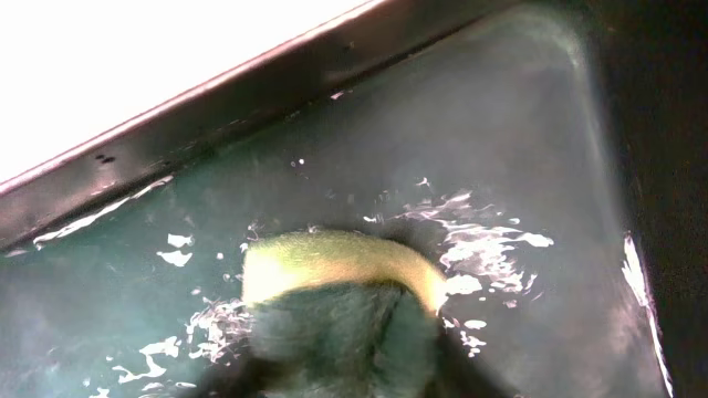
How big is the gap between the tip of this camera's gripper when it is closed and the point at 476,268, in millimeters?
40

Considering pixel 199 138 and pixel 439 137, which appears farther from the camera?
pixel 439 137

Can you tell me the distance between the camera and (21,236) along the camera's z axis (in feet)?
0.27

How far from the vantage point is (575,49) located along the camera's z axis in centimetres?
9.2

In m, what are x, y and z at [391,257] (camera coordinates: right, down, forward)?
(0.009, 0.013, 0.086)

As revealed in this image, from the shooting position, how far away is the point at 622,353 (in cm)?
11.8

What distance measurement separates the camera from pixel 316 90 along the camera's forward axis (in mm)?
78

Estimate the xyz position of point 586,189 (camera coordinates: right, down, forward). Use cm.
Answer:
(6.6, -0.3, 10.2)

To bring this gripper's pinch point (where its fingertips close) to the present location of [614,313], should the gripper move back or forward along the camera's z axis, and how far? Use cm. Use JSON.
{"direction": "forward", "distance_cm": 1.9}

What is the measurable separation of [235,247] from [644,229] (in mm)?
116

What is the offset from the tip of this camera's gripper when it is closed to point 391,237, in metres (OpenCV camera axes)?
(0.011, -0.024, 0.003)

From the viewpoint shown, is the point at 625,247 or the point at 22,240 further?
the point at 625,247

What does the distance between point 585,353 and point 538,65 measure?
0.09 m

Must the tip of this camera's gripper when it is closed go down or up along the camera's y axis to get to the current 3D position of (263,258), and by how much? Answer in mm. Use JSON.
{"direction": "up", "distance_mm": 20}

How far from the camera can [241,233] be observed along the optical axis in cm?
9.3

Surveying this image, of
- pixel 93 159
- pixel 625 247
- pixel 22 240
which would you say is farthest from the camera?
pixel 625 247

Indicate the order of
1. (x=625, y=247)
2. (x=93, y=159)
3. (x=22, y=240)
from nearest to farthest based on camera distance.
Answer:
1. (x=93, y=159)
2. (x=22, y=240)
3. (x=625, y=247)

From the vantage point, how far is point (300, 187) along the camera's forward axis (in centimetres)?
9.2

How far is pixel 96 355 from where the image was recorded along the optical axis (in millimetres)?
97

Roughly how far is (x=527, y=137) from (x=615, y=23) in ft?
0.10

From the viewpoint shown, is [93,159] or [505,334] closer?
[93,159]

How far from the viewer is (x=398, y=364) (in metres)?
0.09

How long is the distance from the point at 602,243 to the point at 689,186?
27 millimetres

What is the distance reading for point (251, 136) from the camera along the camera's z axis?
0.09 m

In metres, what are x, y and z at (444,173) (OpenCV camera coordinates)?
(0.024, -0.007, 0.096)

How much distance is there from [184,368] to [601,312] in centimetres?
12.8
